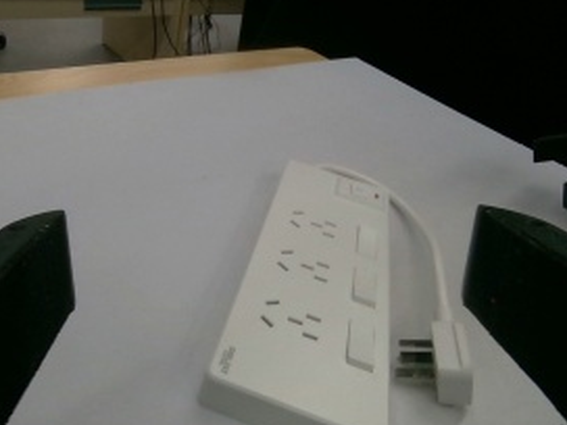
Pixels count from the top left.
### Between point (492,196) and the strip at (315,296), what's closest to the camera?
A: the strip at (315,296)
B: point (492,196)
A

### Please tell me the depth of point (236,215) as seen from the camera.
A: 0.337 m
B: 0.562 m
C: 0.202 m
A

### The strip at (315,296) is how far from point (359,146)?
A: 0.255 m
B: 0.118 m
A

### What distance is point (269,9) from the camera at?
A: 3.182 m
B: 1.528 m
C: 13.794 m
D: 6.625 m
B

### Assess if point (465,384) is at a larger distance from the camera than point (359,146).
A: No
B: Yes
A

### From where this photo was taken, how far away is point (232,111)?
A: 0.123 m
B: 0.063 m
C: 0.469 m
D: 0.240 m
C

